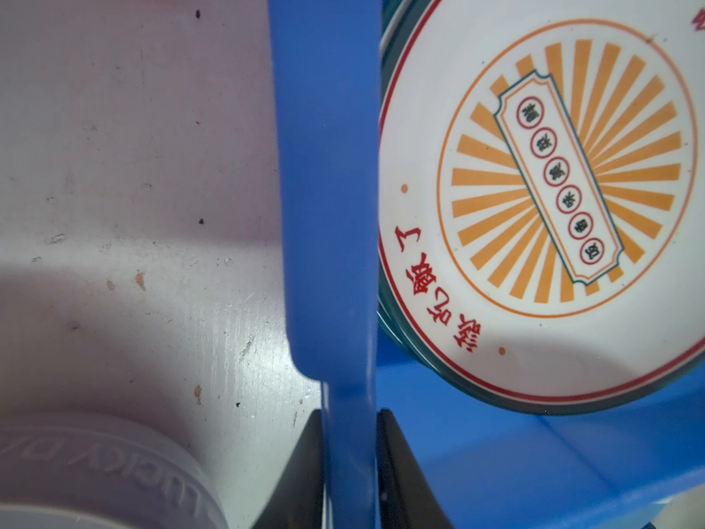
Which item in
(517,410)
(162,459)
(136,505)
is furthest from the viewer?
(517,410)

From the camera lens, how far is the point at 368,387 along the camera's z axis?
0.07m

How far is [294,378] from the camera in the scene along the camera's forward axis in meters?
0.17

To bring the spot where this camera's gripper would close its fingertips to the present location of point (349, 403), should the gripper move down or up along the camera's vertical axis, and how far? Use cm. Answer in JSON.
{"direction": "up", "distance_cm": 1.9}

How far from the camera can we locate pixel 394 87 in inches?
4.30

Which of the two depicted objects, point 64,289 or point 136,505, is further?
point 64,289

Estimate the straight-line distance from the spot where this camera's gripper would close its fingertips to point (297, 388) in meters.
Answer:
0.09

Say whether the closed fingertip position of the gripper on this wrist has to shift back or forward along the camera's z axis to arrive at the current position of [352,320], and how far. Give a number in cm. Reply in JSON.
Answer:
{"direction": "back", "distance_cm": 2.9}

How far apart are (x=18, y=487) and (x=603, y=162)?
257 millimetres

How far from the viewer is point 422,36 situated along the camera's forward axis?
107 millimetres

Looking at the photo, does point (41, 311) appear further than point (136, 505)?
Yes

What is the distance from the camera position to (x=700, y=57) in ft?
0.44

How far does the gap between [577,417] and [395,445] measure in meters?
0.14

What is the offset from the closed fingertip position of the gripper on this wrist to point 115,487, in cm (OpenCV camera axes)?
(-8.0, 2.1, 0.6)

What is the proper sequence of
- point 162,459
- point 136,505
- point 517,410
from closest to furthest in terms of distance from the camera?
point 136,505
point 162,459
point 517,410

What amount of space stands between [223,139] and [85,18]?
6.1 centimetres

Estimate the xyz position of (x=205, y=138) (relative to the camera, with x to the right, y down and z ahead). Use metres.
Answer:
(-0.066, -0.053, 0.133)

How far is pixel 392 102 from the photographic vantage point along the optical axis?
0.11 m

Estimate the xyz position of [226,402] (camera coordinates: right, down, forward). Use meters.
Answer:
(-0.070, 0.071, 0.165)

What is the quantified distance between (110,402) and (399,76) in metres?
0.20

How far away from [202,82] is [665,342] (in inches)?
10.03

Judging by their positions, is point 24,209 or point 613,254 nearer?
point 24,209

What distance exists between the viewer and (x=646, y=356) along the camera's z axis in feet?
0.50

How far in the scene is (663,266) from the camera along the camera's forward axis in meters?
0.16

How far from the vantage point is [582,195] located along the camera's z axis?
0.15 meters

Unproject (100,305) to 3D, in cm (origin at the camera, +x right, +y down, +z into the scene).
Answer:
(-11.7, 1.8, 13.7)

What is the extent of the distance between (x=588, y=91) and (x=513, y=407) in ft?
0.47
